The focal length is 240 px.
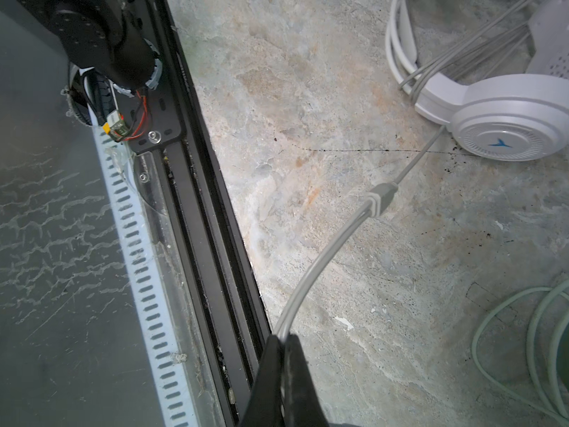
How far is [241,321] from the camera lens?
288mm

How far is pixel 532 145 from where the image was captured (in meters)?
0.21

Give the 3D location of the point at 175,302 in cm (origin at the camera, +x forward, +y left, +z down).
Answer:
(29.2, 13.2, 10.2)

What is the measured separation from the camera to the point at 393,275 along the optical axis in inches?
11.05

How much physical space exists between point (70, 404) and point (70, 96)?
0.37m

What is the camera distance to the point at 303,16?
1.013 ft

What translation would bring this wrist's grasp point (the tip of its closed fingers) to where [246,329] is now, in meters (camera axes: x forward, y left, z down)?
(0.192, 0.042, 0.080)

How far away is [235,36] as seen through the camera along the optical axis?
1.029ft

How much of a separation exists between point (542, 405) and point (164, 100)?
1.774 ft

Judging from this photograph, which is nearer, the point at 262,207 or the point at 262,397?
the point at 262,397

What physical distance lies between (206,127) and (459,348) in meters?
0.39

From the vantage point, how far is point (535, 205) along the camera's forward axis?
275mm

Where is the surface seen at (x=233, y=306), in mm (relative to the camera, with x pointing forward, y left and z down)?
(295, 62, 107)

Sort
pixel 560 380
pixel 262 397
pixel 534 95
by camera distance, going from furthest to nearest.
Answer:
pixel 560 380
pixel 534 95
pixel 262 397

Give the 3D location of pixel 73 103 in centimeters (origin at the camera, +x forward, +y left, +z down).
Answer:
(31.9, 28.5, -13.9)

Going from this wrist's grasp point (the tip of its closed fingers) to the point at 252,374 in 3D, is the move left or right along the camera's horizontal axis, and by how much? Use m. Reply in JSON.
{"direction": "left", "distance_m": 0.036}

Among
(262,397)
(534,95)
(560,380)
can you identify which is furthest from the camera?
(560,380)

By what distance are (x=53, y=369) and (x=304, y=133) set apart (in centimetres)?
41.6

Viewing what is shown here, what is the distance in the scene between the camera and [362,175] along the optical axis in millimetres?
290

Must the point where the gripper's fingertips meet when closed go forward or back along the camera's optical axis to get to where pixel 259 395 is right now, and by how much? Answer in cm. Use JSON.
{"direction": "back", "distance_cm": 3.0}

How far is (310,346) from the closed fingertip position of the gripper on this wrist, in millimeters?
213

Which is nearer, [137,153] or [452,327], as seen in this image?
[452,327]

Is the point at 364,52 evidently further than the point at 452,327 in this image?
Yes

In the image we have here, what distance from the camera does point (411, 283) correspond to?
0.914 feet

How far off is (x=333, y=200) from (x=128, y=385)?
32.4 cm

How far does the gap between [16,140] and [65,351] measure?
270 millimetres

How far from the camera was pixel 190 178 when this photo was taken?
304 millimetres
